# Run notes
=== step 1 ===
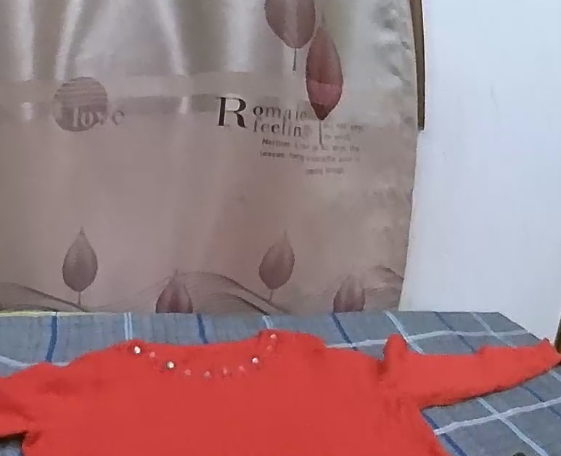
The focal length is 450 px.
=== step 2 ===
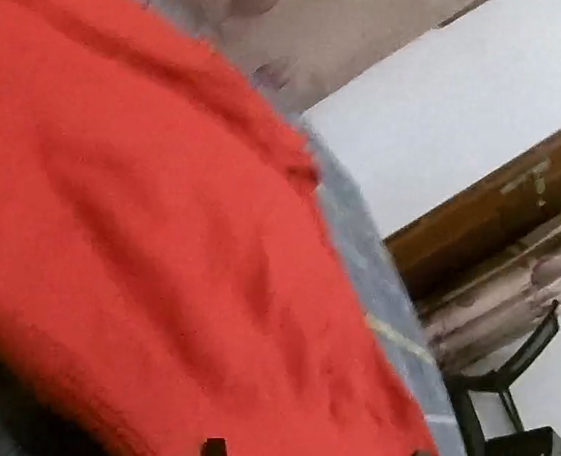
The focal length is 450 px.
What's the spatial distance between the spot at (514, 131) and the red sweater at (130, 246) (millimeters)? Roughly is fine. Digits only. 1031
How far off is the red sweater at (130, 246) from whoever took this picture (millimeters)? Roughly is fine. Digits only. 160
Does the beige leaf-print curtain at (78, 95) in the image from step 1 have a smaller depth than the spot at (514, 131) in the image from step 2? yep
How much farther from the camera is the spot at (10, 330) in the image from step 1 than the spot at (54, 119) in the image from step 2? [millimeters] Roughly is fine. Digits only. 346
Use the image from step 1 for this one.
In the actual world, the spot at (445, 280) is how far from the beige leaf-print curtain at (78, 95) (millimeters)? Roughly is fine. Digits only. 663
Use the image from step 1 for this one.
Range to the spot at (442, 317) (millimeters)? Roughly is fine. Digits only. 750
